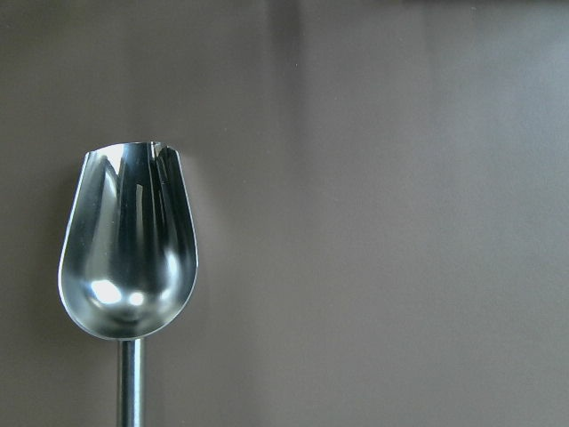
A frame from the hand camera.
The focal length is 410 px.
I want to know how far the surface at (x=26, y=326) is from the surface at (x=18, y=109).
17.1 centimetres.
how far away is the surface at (x=52, y=101) from the camera in this shot
32.5 centimetres.
Give me the range from the camera to the surface at (x=26, y=326).
32.3 centimetres.
Give me the range from the camera to the surface at (x=28, y=326).
32.3 centimetres.
From this vantage point, how far off is the surface at (x=537, y=387)?
32.1 centimetres.
Measure how far the surface at (x=28, y=326) and the surface at (x=52, y=101) are from each other.
17.8 centimetres.
Please estimate how far the surface at (x=358, y=308) lies from the surface at (x=537, y=387).
15.3 centimetres.
How far is the surface at (x=358, y=308) from where the picture was taken?
32.2 centimetres.
